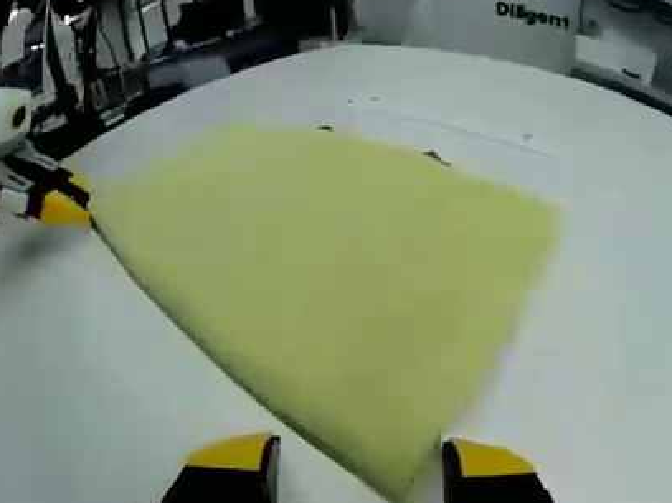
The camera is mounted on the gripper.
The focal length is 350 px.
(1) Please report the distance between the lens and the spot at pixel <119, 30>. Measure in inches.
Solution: 171
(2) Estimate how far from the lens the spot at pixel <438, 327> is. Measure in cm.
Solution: 14
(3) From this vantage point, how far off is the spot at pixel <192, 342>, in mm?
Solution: 161
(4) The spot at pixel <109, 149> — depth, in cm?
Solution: 46
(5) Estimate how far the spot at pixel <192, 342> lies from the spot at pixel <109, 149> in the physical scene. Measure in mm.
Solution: 476
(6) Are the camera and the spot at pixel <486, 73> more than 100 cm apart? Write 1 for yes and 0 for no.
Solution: 0
